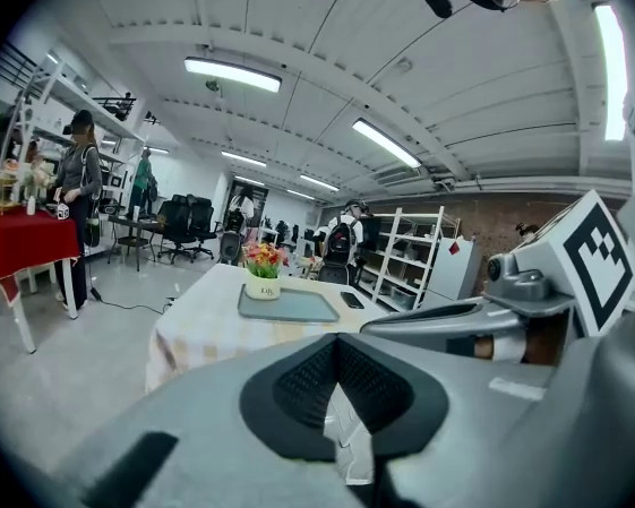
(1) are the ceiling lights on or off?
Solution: on
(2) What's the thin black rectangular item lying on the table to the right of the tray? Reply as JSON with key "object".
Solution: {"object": "smartphone"}
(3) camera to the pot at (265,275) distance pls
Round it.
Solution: 0.6 meters, roughly.
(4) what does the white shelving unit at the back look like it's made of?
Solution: painted metal
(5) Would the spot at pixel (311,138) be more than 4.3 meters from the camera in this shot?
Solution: no
